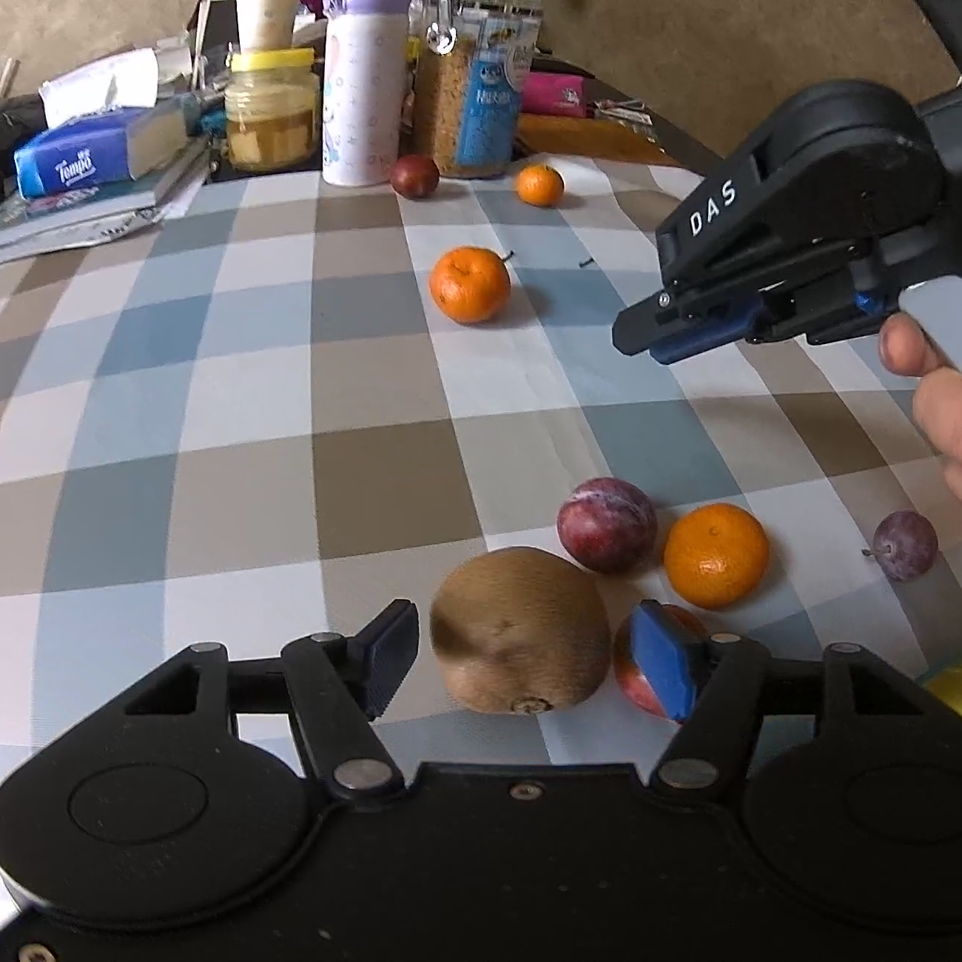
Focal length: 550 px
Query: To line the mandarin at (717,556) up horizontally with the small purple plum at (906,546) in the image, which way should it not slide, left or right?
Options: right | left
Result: left
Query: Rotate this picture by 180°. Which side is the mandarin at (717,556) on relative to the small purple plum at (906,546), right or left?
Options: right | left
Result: right
